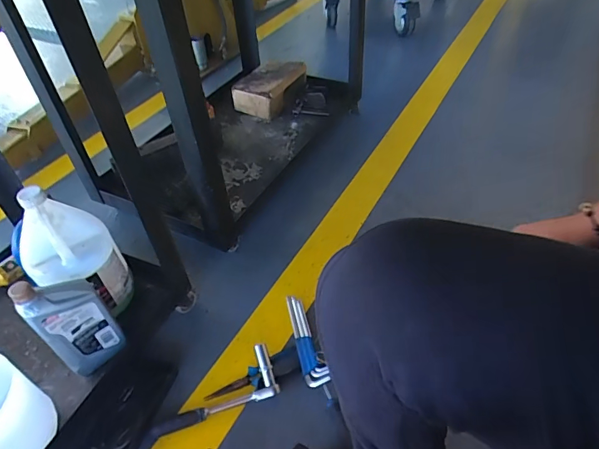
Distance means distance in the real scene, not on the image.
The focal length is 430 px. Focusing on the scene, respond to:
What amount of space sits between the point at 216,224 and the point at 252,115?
0.664 meters

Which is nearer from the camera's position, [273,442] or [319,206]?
[273,442]

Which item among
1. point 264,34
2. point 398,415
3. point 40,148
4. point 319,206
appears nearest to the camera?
point 398,415

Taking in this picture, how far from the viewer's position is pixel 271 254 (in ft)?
3.817

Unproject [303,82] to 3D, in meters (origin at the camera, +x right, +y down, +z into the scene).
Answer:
(0.014, -0.499, 1.502)

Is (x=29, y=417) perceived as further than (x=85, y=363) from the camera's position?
No

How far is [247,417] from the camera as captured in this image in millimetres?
778

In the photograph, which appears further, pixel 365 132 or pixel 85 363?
pixel 365 132

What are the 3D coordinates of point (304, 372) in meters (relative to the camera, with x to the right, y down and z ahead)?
(0.009, 0.286, 0.830)

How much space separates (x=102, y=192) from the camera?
1121mm

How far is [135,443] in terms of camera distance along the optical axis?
767 mm

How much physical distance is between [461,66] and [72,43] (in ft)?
5.040

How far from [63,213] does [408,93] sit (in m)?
1.557

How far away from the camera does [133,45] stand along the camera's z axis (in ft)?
6.124

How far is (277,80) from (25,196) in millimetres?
909

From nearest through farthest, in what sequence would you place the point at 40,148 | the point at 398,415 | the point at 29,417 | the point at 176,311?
the point at 398,415, the point at 29,417, the point at 176,311, the point at 40,148

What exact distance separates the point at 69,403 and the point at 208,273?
0.391 meters

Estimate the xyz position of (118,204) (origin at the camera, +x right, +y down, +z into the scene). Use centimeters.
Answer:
(-48.6, -5.3, 114.0)

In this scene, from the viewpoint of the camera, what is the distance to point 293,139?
1333 millimetres

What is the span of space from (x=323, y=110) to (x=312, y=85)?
123 mm

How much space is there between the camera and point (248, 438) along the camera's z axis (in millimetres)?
764

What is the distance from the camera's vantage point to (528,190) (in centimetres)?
190.5

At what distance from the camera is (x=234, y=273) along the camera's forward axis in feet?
3.531
